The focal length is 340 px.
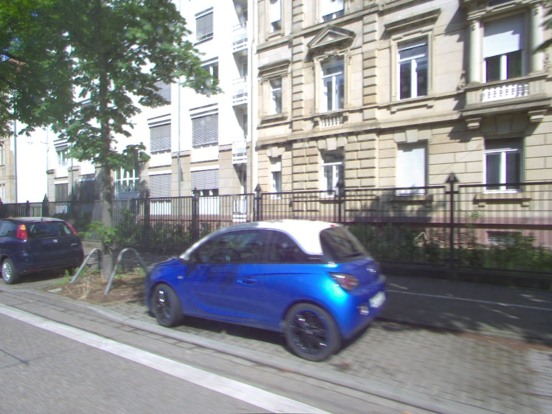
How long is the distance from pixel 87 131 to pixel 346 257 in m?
6.37

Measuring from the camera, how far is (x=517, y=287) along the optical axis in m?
6.53

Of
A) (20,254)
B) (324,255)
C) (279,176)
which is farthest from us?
(279,176)

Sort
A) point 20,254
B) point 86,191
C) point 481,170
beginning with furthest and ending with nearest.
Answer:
point 86,191 > point 481,170 > point 20,254

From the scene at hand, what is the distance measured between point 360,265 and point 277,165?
13194mm

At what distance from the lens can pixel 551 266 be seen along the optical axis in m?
6.71

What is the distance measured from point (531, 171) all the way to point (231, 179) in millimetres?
12731

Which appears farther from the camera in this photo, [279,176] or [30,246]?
[279,176]

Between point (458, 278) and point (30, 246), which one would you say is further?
point (30, 246)

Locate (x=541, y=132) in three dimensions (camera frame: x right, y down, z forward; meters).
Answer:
(8.67, -2.34, 11.19)

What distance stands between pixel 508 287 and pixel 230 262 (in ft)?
18.3

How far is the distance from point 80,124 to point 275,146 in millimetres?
10735

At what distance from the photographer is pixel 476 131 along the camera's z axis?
12141 mm

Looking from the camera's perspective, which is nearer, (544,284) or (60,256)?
(544,284)

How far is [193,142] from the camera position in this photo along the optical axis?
19749 mm

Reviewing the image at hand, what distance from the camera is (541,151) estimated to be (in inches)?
440

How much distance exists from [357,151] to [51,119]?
11.1 meters

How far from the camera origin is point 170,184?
2062 cm

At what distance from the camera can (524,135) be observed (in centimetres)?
1155

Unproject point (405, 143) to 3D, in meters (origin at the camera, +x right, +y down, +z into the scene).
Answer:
(5.15, -2.43, 13.51)

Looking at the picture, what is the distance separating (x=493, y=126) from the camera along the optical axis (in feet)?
39.0

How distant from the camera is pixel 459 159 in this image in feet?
40.7

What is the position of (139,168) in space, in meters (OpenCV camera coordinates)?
(-10.15, -2.76, 25.11)
